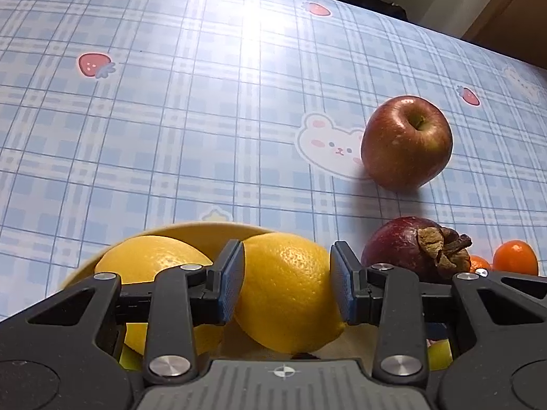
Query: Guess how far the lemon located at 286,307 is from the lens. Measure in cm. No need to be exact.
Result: 14 centimeters
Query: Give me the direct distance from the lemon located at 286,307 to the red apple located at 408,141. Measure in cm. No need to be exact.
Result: 14 centimeters
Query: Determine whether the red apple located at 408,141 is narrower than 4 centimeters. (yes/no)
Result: No
